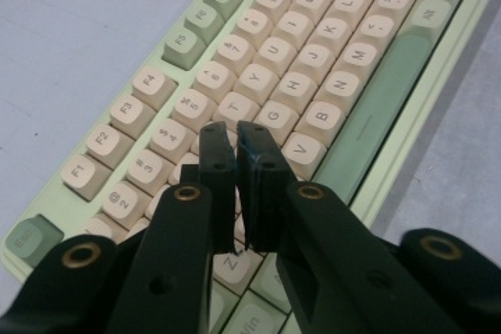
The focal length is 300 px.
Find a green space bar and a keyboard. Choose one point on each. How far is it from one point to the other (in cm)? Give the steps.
Green space bar: at (350, 156), depth ≈ 12.8 cm
Keyboard: at (327, 70), depth ≈ 14.8 cm
Offset across the image ≈ 4.3 cm
Depth offset = 14.8 - 12.8 = 2.0 cm
Distance = √(offset across the image² + depth offset²) = √(4.3² + 2.0²) = 4.7 cm
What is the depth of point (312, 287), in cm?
7.2
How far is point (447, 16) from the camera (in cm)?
14.4
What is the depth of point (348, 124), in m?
0.135
